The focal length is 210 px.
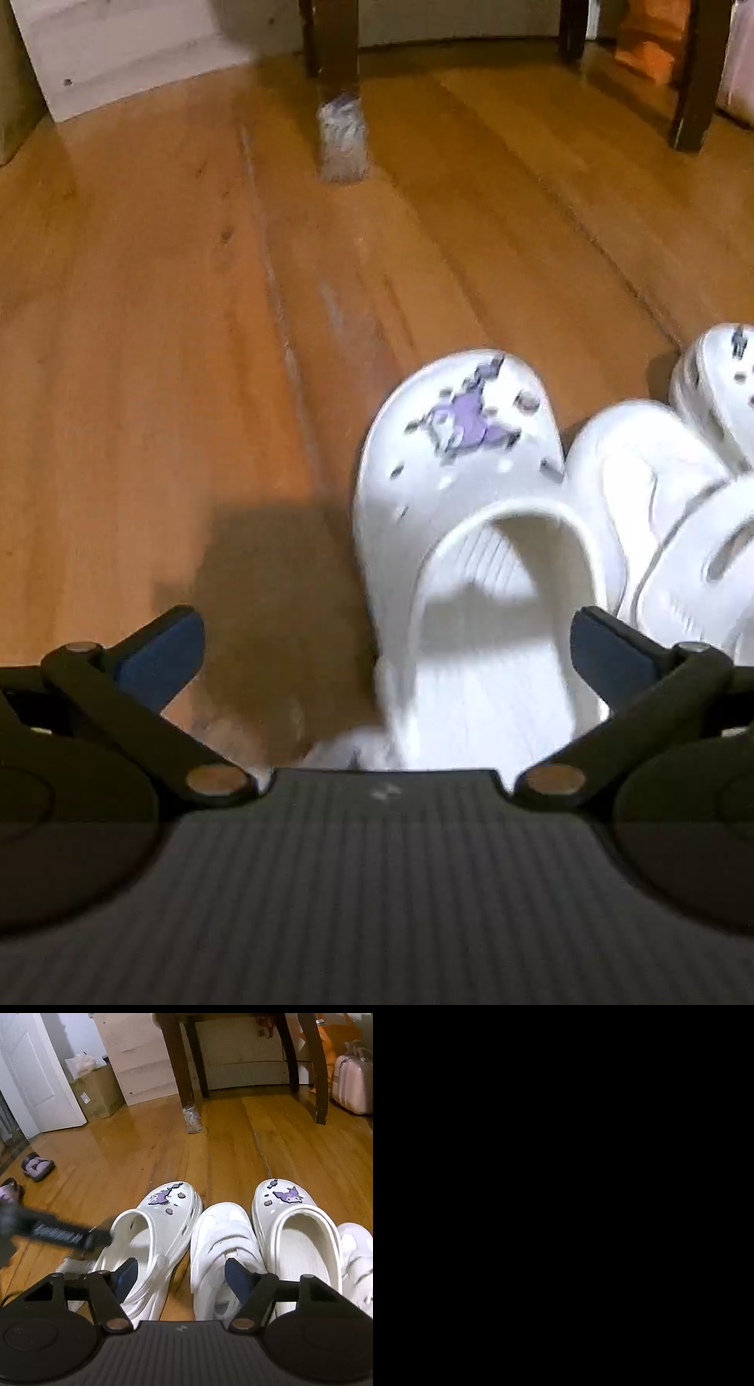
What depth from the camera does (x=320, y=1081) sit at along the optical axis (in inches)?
18.23

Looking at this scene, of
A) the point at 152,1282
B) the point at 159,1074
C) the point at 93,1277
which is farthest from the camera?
the point at 159,1074

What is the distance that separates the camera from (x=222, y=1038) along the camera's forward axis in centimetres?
69.3

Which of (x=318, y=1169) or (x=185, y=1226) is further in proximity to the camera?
(x=318, y=1169)

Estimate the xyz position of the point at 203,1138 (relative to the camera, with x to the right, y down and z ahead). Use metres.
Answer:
(0.045, -0.167, 0.567)

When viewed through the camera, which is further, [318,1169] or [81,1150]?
[81,1150]

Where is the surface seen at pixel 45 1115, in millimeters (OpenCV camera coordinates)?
(-890, -550, 1077)

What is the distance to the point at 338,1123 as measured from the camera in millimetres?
530

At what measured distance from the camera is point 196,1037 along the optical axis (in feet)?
2.24

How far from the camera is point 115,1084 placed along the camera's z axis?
95.1 centimetres

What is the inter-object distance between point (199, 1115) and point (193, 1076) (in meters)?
0.31

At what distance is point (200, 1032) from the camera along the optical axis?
26.85 inches

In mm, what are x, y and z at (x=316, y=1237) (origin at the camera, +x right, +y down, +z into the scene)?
(158, 43, 220)

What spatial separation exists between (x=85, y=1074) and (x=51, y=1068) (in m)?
0.22

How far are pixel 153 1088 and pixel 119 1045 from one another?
0.29 meters

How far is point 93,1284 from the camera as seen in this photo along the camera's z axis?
0.08 metres

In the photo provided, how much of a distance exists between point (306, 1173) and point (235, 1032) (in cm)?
68.9

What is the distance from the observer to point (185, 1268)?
294mm

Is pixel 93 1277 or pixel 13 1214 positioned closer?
pixel 93 1277

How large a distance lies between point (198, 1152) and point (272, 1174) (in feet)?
0.63

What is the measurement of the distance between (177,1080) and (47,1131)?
121.6 centimetres

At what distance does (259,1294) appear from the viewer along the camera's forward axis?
71 mm

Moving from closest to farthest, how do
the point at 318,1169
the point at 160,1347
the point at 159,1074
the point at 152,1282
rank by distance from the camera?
1. the point at 160,1347
2. the point at 152,1282
3. the point at 318,1169
4. the point at 159,1074
